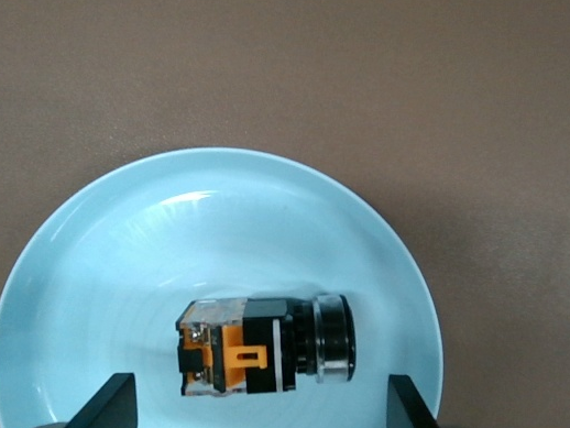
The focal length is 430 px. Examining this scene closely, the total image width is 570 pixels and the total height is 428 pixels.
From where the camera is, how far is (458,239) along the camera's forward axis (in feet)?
0.62

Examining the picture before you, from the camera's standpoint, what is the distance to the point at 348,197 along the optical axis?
17.1cm

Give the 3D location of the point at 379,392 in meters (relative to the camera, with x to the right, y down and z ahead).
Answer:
(0.042, 0.079, 0.185)

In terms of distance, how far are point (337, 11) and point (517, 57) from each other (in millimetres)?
81

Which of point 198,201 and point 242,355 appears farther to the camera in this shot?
point 198,201

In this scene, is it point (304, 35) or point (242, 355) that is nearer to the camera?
point (242, 355)

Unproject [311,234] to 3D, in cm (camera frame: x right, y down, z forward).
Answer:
(1.2, 0.9, 18.2)

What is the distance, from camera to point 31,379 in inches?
7.01

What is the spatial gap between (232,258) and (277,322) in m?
0.04

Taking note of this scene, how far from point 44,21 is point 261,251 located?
0.13 meters

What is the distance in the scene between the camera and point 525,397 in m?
0.19

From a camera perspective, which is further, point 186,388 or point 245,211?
point 245,211

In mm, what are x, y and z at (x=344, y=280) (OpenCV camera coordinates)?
(26, 29, 183)

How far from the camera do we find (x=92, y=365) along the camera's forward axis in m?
0.18

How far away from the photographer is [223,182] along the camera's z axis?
0.18m

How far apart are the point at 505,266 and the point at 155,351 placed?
0.16 metres

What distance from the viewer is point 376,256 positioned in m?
0.18

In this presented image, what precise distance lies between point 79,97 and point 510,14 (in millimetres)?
188

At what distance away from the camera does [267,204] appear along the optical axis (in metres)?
0.18

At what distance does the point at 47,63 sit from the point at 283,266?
0.13 metres

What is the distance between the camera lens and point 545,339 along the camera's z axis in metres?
0.19
